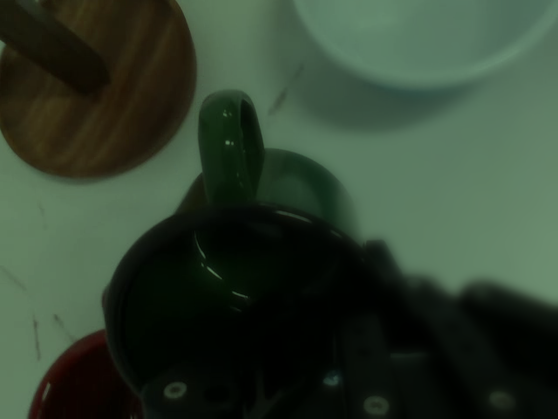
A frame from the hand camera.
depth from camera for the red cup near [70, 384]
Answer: Its depth is about 25.6 cm.
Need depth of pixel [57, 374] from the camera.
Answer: Roughly 24.4 cm from the viewpoint.
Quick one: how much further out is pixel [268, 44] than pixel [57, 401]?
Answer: 10.3 cm.
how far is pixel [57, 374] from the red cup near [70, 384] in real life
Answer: About 1.5 cm apart.
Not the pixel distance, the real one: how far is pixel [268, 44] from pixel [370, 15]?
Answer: About 6.8 cm, straight-line.
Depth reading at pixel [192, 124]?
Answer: The depth is 35.1 cm.
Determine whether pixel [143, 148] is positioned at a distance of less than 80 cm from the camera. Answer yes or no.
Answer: Yes.
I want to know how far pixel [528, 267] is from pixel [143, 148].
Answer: Roughly 24.2 cm.
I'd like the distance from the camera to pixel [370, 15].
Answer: 34.1 cm, roughly.
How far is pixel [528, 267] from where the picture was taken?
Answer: 29.9 cm or so.
